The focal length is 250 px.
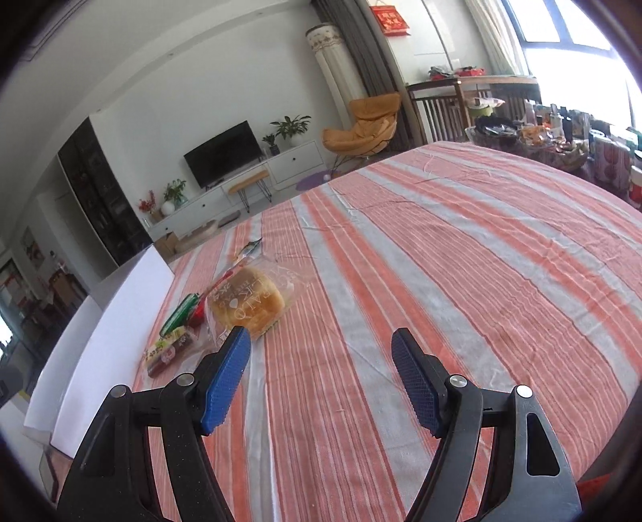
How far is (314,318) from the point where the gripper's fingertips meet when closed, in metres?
0.13

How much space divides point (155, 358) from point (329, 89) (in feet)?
10.07

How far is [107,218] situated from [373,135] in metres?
3.34

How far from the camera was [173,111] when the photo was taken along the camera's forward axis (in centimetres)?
212.0

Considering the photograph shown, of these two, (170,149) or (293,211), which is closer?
(293,211)

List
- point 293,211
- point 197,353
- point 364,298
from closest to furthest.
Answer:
point 364,298, point 197,353, point 293,211

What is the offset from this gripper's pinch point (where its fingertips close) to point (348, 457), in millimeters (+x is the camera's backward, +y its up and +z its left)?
(-5, -97, -21)

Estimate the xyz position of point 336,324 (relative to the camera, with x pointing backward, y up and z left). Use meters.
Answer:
(-0.243, -0.058, -0.019)

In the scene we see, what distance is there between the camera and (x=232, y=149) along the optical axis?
2.51 metres

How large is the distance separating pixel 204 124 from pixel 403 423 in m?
3.10

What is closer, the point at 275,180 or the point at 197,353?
the point at 197,353

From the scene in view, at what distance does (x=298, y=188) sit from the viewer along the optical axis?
2484 mm

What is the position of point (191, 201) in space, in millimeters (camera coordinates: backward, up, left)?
(-2589, 755, 1483)

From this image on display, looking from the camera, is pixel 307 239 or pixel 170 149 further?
pixel 170 149

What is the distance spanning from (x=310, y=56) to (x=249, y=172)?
1.61 meters

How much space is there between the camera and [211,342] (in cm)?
28.8

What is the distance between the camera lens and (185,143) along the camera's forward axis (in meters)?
2.36

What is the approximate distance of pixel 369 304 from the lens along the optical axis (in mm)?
247

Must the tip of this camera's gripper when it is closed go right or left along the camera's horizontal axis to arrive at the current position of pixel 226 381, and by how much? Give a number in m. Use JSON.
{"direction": "left", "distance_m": 0.035}

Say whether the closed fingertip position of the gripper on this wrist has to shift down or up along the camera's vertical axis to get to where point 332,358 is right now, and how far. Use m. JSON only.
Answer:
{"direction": "down", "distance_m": 0.047}

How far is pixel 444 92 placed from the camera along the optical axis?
4.884ft

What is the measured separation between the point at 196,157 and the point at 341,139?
1700 mm

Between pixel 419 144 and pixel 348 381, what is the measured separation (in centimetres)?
256.5

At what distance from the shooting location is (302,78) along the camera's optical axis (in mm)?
2264

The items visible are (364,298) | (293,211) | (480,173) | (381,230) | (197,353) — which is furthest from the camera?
(293,211)

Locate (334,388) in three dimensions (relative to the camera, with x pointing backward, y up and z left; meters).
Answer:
(-0.186, -0.101, -0.014)

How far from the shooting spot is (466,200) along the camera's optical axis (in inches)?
12.82
